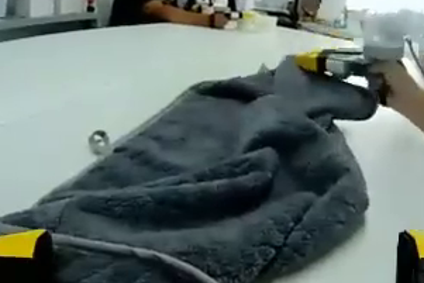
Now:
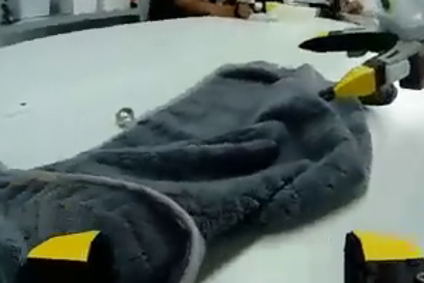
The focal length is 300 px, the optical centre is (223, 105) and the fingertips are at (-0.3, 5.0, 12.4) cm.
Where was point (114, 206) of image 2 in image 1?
[127, 282]
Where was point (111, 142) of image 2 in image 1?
[89, 176]
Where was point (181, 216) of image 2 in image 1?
out of view
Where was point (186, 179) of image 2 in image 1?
[188, 226]
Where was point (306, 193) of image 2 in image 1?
[318, 233]
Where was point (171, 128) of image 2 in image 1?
[153, 158]
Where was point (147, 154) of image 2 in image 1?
[140, 198]
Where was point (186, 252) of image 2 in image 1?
out of view
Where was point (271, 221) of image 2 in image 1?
[284, 265]
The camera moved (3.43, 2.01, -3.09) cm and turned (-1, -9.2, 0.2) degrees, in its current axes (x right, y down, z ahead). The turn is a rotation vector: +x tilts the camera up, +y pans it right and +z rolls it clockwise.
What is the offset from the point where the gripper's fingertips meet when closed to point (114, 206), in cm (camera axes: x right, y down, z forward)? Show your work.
In image 1: (127, 282)
Lens distortion: large, but it has little effect on this depth
With the camera's turn undone = (127, 282) rotated by (1, 9.2, -0.2) degrees = (179, 269)
Shift in x = 179 − 114 = 65 px
Pixels from centre = 179 − 223 = -44 px
Depth = (focal length × move right − pixels from centre × move ahead) ÷ shift = (300 × 3.43 − (-44) × (-3.09)) ÷ 65 = (1029 − 135.96) ÷ 65 = 893.04 ÷ 65 = 13.7 cm
Right of the camera ≈ -5.5 cm
Down from the camera ≈ 5.1 cm
From the fingertips = (right, down, depth) − fingertips = (-5.5, 5.1, 13.7) − (-0.3, 5.0, 12.4) = (-5.2, 0.1, 1.3) cm
Would the fingertips close on that exact spot? no
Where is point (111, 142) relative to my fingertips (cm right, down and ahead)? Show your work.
In image 1: (89, 176)
Lens distortion: too large to triangulate
Depth by eye ≈ 28.7 cm
Right of the camera ≈ -11.3 cm
Down from the camera ≈ 3.8 cm
From the fingertips = (right, down, depth) − fingertips = (-11.3, 3.8, 28.7) − (-0.3, 5.0, 12.4) = (-11.0, -1.2, 16.3) cm
Would the fingertips close on that exact spot? no
